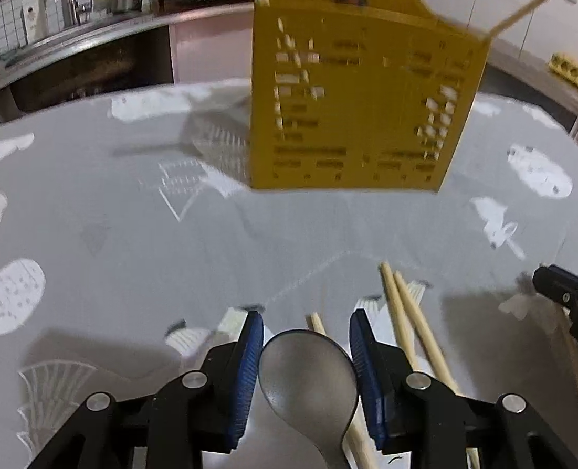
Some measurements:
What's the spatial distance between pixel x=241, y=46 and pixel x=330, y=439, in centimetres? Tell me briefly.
Best guess: 120.1 cm.
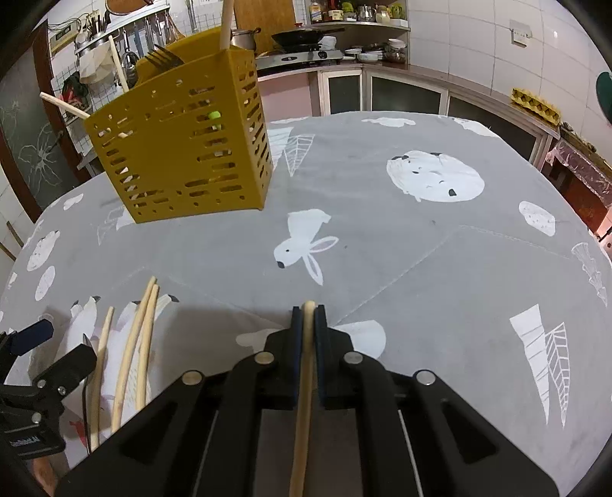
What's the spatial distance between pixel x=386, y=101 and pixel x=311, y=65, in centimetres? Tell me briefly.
Best guess: 46.9 cm.
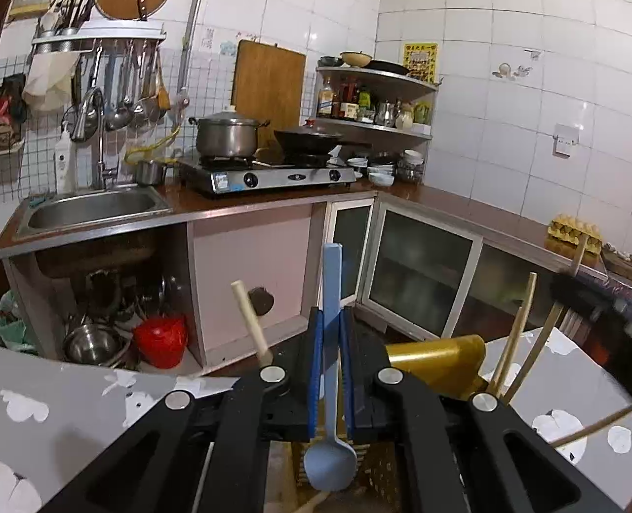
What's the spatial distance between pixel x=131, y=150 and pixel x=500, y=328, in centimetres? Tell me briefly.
Best guess: 174.2 cm.
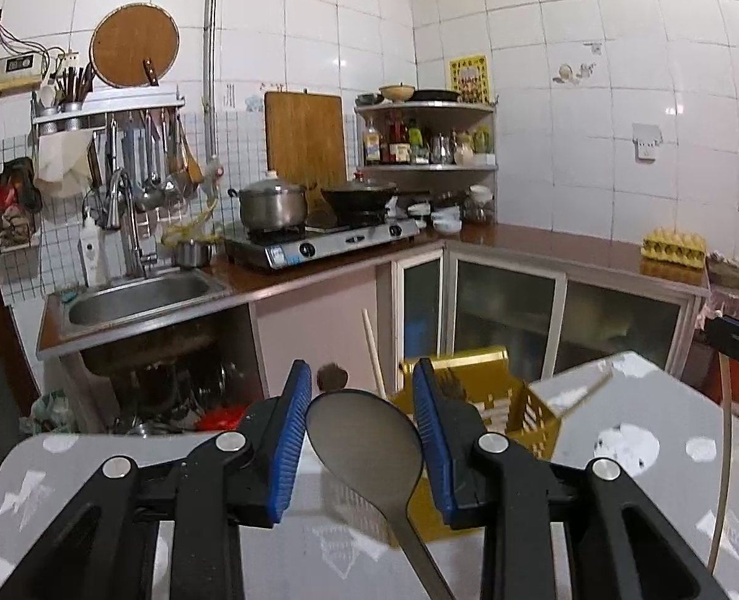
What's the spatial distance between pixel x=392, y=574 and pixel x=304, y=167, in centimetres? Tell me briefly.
Best guess: 167.3 cm.
